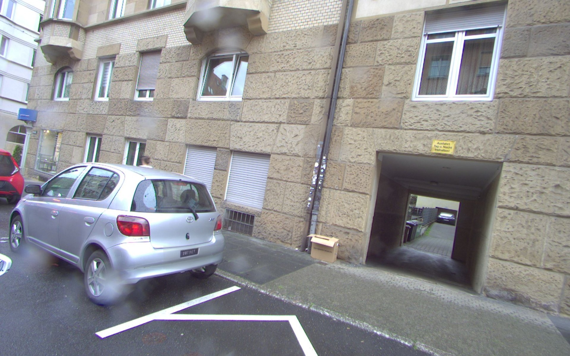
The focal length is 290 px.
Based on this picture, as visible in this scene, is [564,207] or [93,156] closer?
[564,207]

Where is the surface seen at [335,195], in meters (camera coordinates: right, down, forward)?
(1.11, 0.21, 6.54)

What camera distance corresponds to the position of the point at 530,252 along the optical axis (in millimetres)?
4788

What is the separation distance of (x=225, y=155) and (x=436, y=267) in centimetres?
774

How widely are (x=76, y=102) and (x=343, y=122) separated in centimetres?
1271

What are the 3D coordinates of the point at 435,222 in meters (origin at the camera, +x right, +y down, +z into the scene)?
(15.93, 3.76, 31.40)

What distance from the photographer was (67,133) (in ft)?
44.0

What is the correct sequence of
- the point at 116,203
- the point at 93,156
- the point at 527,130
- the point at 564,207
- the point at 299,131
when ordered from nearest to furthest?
the point at 116,203 → the point at 564,207 → the point at 527,130 → the point at 299,131 → the point at 93,156

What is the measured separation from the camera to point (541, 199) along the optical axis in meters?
4.77

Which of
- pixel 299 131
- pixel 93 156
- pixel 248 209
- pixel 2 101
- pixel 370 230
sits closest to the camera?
pixel 370 230

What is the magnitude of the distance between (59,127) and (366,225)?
48.9 ft

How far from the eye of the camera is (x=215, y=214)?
4.08 metres

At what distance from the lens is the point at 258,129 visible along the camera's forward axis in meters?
7.82

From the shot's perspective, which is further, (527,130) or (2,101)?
(2,101)

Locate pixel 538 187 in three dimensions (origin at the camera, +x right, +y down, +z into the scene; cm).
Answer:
(414, 3, 480)

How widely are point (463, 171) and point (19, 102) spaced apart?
35692 millimetres

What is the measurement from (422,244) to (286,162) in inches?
480

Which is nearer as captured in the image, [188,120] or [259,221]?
[259,221]

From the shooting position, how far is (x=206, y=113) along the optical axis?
8.84 metres

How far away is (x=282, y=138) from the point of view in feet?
24.3

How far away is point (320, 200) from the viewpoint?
262 inches

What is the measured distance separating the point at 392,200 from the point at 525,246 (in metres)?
6.39

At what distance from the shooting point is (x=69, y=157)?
13016 mm
